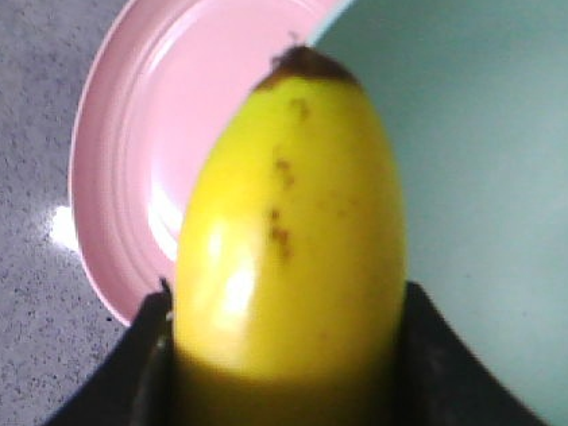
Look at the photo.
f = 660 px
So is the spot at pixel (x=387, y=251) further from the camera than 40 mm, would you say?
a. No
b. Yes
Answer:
b. Yes
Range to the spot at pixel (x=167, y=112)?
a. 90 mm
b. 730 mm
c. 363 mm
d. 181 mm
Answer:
c. 363 mm
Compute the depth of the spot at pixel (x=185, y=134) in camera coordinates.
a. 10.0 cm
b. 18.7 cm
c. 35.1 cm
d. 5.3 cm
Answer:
c. 35.1 cm
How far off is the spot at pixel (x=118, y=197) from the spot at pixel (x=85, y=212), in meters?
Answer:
0.020 m
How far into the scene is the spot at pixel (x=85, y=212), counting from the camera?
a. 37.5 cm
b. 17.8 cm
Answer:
a. 37.5 cm
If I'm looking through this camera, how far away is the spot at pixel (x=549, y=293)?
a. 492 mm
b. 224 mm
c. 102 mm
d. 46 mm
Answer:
b. 224 mm
